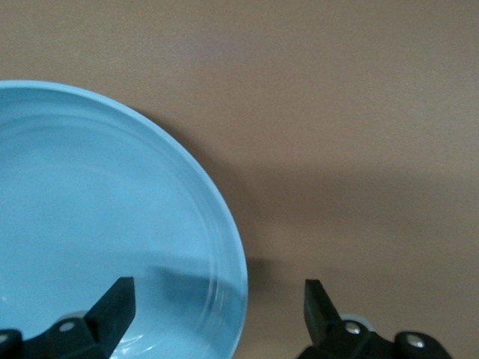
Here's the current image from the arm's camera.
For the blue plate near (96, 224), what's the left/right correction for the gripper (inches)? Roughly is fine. 3in left
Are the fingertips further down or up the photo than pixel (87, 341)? up
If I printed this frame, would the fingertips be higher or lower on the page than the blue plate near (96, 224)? lower
